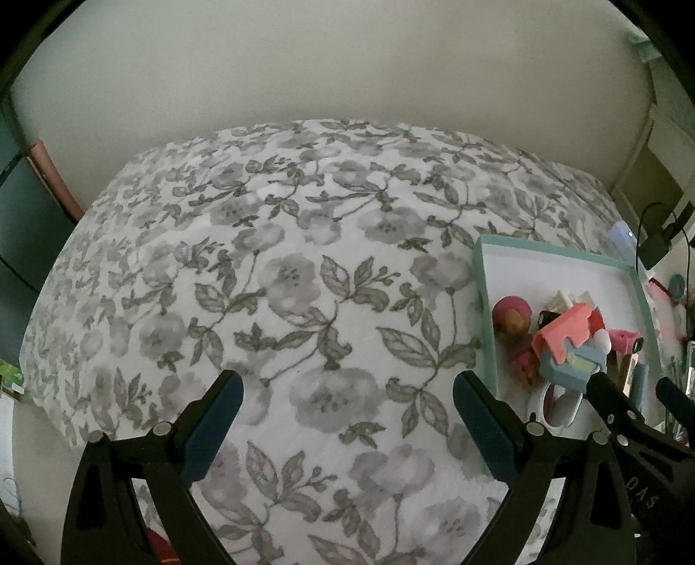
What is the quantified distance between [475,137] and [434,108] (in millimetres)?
98

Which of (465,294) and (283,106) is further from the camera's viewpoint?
(283,106)

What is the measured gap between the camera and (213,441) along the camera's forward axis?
0.251 ft

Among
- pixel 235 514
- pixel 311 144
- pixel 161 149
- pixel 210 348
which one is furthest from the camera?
pixel 161 149

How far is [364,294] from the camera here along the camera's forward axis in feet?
0.825

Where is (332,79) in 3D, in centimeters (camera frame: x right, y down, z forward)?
(-2.7, -42.4, 38.7)

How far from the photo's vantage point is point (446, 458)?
0.175 metres

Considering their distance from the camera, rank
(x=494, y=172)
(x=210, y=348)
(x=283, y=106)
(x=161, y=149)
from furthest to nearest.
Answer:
1. (x=161, y=149)
2. (x=283, y=106)
3. (x=494, y=172)
4. (x=210, y=348)

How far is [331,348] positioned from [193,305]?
16.1 centimetres

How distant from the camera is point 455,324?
23.1cm

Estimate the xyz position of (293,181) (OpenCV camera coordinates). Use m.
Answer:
(-0.074, -0.164, 0.341)

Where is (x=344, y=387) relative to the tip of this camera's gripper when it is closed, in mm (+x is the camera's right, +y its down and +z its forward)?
(-1, 38, 81)

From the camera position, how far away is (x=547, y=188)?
32.0 centimetres

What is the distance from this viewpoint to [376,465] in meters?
0.179

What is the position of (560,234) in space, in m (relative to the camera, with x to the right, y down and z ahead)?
(0.300, -0.090, 0.276)

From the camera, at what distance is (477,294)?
243 millimetres

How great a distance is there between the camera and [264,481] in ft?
0.570

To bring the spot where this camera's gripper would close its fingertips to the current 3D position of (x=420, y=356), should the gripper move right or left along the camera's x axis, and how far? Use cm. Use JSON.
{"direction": "right", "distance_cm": 6.4}

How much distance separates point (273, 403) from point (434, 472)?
0.474 feet

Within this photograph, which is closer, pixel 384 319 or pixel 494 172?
pixel 384 319

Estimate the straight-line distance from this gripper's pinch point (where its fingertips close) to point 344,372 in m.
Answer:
0.091

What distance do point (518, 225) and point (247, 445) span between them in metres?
0.387

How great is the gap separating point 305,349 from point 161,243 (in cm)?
27.4

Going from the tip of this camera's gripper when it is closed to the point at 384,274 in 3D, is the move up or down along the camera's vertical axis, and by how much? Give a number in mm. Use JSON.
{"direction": "up", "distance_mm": 59}

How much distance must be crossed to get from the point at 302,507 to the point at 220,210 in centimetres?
35.2

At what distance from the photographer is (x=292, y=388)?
8.38 inches

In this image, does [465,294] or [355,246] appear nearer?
[465,294]
